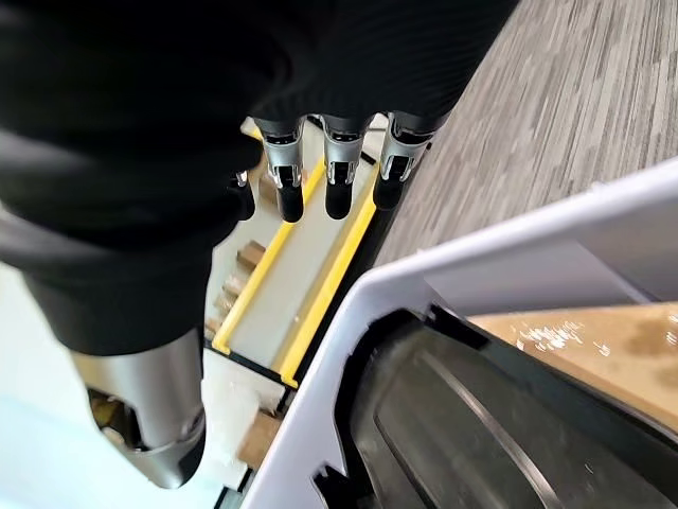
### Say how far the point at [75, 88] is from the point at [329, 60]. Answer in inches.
1.8 inches

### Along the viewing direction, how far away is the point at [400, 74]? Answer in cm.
7.4 centimetres

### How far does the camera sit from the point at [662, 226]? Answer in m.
0.158 metres

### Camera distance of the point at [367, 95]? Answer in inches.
3.1 inches

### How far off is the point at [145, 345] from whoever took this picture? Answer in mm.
76 millimetres

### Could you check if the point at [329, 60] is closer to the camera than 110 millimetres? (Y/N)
Y

